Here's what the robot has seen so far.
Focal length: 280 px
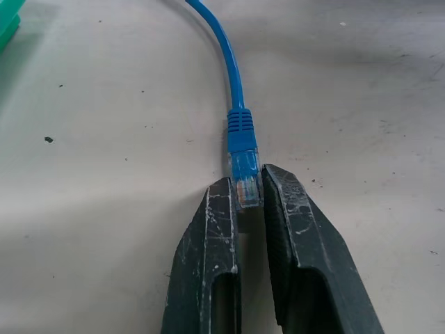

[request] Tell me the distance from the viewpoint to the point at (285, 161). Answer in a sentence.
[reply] The distance between the camera and the point at (285, 161) comes out to 0.103 m.
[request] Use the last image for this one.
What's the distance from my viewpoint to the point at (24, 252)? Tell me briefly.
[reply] The depth of the point at (24, 252) is 0.088 m.
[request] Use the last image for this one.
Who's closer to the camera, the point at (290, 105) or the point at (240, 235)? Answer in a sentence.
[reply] Between the point at (290, 105) and the point at (240, 235), the one more in the foreground is the point at (240, 235).
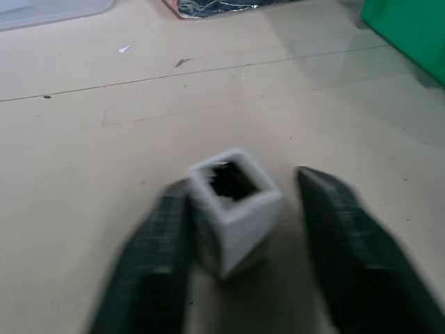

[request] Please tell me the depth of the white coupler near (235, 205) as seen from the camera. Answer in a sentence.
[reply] The estimated depth of the white coupler near (235, 205) from the camera is 0.078 m.
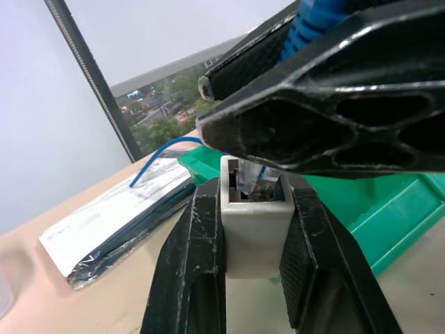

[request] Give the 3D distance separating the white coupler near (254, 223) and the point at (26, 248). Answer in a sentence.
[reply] A string stretched from the white coupler near (254, 223) to the point at (26, 248) would measure 0.456 m.
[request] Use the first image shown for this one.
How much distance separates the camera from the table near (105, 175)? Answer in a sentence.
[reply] The camera sees the table near (105, 175) at a depth of 0.101 m.
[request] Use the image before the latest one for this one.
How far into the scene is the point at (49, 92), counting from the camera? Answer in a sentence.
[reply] From the look of it, the point at (49, 92) is 0.155 m from the camera.
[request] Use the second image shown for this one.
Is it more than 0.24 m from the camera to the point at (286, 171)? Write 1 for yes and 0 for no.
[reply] 0
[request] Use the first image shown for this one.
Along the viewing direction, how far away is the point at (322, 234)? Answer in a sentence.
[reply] The distance from the camera to the point at (322, 234) is 0.066 m.
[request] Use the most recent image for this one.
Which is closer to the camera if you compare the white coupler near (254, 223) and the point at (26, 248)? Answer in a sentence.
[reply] The nearer to the camera, of the white coupler near (254, 223) and the point at (26, 248), is the white coupler near (254, 223).
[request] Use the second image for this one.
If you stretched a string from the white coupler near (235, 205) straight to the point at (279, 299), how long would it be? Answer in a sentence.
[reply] The distance from the white coupler near (235, 205) to the point at (279, 299) is 0.033 m.
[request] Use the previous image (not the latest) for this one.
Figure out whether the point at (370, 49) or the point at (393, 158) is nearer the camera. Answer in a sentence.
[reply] Of the two, the point at (393, 158) and the point at (370, 49), the one nearest the camera is the point at (393, 158).
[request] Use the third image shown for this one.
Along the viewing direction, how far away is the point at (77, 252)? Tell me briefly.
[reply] The point at (77, 252) is at a depth of 0.284 m.
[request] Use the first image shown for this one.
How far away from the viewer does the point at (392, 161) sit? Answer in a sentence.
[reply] The range from the camera to the point at (392, 161) is 0.105 m.
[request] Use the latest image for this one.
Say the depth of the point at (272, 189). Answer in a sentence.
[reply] Relative to the camera, the point at (272, 189) sits at a depth of 0.073 m.
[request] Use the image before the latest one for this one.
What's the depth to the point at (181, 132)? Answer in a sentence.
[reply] From the lens, the point at (181, 132) is about 0.132 m away.
